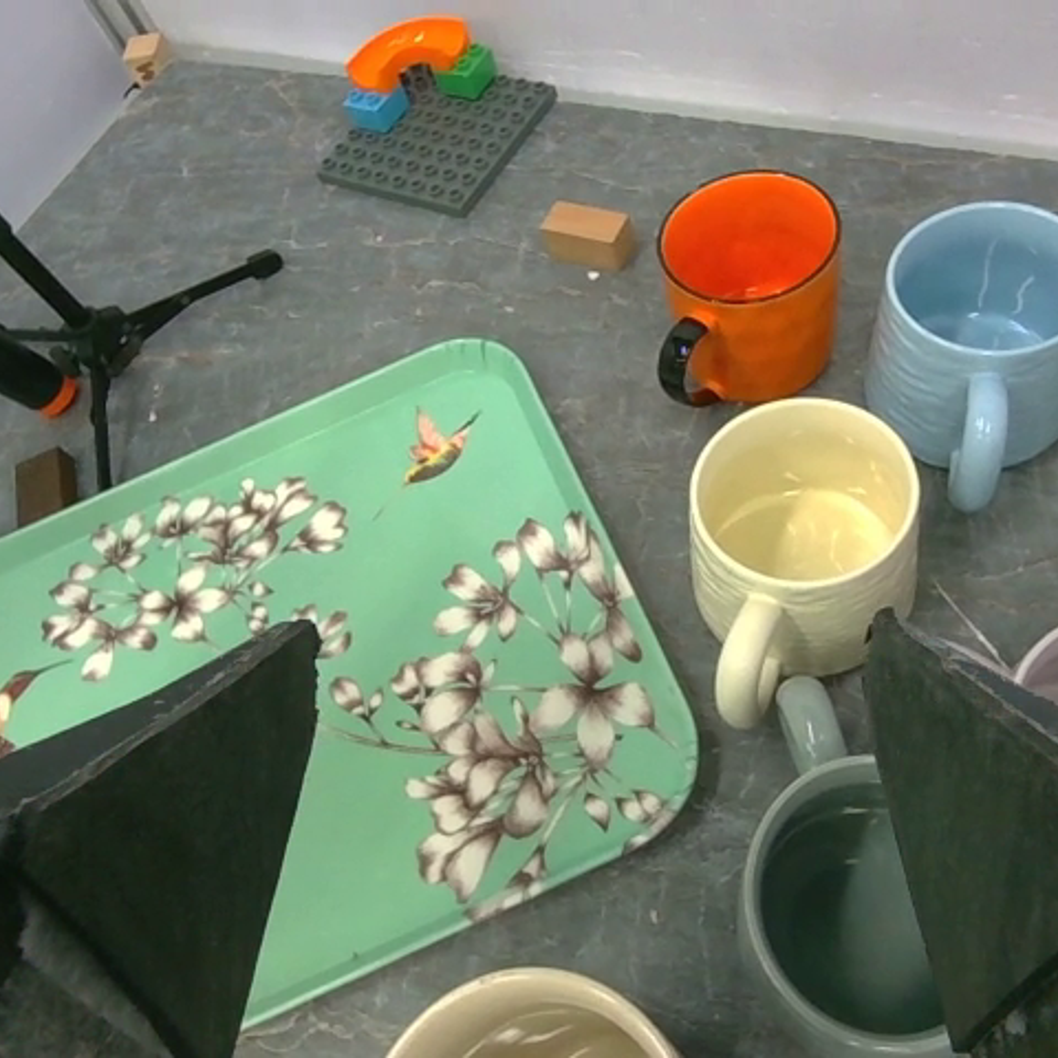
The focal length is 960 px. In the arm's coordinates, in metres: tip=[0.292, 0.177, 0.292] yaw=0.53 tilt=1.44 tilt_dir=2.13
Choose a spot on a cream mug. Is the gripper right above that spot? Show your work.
Cream mug: pixel (801, 483)
Where the gripper would land: (726, 932)
Error right in the image ≈ 0.051 m
Error up in the image ≈ 0.192 m
Image right, in the arm's axes = (cos(yaw), sin(yaw)) = (cos(0.53), sin(0.53)) = (0.863, 0.506)
Image up, in the arm's axes = (-sin(yaw), cos(yaw)) = (-0.506, 0.863)
Move = error right × image right + error up × image up = 0.051 × (0.863, 0.506) + 0.192 × (-0.506, 0.863) = (-0.053, 0.192) m
Target = tip + move = (0.292, 0.177) + (-0.053, 0.192) = (0.239, 0.369) m
Length of the move = √((-0.053)² + 0.192²) = 0.199 m
Lined up (within 0.02 m)? 0.199 ≥ 0.02, so no
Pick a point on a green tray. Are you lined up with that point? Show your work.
Green tray: pixel (503, 754)
Where the gripper would land: (726, 932)
Error right in the image ≈ -0.095 m
Error up in the image ≈ 0.078 m
Image right, in the arm's axes = (cos(yaw), sin(yaw)) = (cos(0.53), sin(0.53)) = (0.863, 0.506)
Image up, in the arm's axes = (-sin(yaw), cos(yaw)) = (-0.506, 0.863)
Move = error right × image right + error up × image up = -0.095 × (0.863, 0.506) + 0.078 × (-0.506, 0.863) = (-0.121, 0.019) m
Target = tip + move = (0.292, 0.177) + (-0.121, 0.019) = (0.171, 0.196) m
Length of the move = √((-0.121)² + 0.019²) = 0.122 m
Lined up (within 0.02 m)? 0.122 ≥ 0.02, so no
